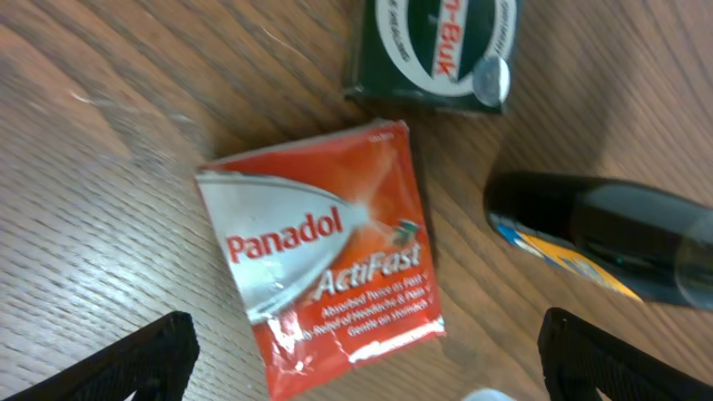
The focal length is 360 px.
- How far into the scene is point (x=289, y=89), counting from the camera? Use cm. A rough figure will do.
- About 14 cm
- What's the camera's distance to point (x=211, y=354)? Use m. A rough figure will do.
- About 0.15 m
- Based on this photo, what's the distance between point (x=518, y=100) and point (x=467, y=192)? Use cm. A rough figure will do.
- About 5 cm
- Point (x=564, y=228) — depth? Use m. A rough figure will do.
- About 0.13 m
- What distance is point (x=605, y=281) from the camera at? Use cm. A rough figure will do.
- About 13 cm
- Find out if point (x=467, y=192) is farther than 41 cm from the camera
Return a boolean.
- False
